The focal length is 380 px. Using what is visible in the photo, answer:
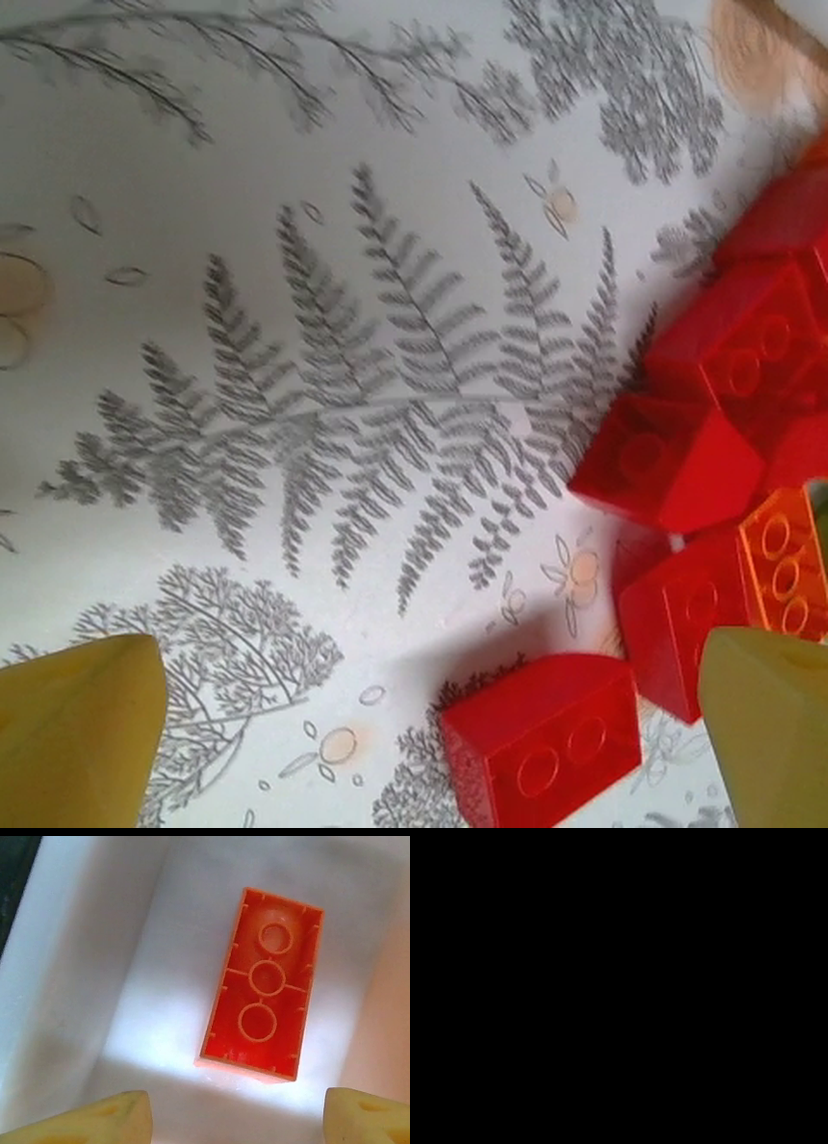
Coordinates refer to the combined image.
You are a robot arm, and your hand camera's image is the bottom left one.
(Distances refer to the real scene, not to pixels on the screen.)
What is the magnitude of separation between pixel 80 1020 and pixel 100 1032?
3.4cm

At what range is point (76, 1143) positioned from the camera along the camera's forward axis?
7.5 cm

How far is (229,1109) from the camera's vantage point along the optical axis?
15.9cm

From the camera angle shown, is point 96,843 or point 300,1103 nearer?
point 96,843

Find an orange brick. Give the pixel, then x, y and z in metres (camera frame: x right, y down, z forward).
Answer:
(259, 986), at (0.019, -0.001, 0.130)

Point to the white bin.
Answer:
(154, 879)

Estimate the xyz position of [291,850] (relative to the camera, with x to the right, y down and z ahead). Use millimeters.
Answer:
(37, -59, 153)

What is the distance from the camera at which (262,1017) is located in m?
0.126

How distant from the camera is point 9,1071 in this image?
0.268ft

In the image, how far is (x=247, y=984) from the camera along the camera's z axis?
0.128m

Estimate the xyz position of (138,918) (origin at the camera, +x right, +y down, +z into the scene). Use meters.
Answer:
(-0.025, -0.027, 0.141)

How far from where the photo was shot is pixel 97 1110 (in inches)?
3.29

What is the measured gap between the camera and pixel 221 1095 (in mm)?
158

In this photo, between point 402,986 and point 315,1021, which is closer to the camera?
point 402,986

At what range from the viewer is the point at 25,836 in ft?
0.258

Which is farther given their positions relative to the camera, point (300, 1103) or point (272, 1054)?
point (300, 1103)

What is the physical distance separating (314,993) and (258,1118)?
0.057 meters

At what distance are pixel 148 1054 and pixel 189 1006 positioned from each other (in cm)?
2.5

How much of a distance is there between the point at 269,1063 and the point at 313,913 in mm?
57
